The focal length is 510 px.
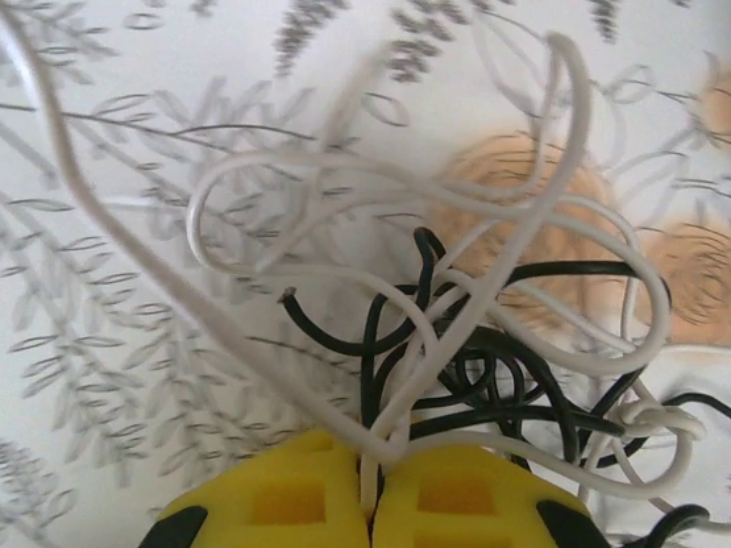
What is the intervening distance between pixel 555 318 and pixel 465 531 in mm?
54

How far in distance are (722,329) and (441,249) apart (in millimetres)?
64

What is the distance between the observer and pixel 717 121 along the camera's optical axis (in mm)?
108

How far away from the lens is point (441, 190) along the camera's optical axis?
0.324ft

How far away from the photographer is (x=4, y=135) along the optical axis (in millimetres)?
86

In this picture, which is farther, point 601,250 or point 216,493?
point 601,250

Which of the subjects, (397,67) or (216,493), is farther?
(397,67)

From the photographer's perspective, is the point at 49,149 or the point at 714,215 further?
the point at 714,215

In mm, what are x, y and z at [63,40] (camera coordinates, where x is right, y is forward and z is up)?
(-53, 88, 41)

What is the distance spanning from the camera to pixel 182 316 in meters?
0.09

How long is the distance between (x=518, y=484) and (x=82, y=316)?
0.246ft

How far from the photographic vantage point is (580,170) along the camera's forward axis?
0.10 metres

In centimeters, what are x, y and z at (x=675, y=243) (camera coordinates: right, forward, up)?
(6.5, 10.7, 0.6)

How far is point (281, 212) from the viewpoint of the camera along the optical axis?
0.308 ft

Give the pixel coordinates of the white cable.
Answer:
[331,194]

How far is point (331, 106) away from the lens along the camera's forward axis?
95 millimetres

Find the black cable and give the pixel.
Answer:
(514,383)

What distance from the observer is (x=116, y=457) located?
89mm

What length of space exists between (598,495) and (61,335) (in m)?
0.11
